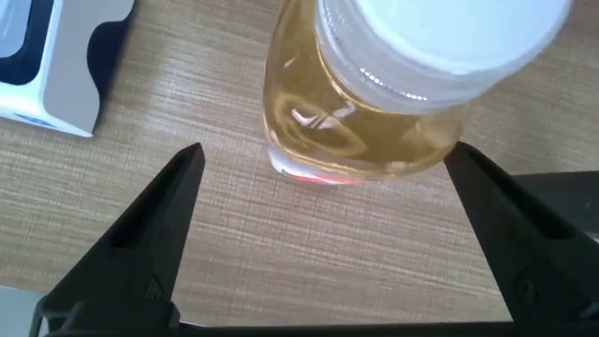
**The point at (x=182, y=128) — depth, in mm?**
218

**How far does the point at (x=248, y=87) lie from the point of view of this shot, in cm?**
22.4

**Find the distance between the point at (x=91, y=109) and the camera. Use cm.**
19.3

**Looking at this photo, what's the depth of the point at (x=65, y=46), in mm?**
160

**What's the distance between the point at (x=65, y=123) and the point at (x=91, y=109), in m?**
0.019

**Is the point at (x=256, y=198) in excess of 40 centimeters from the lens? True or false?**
false

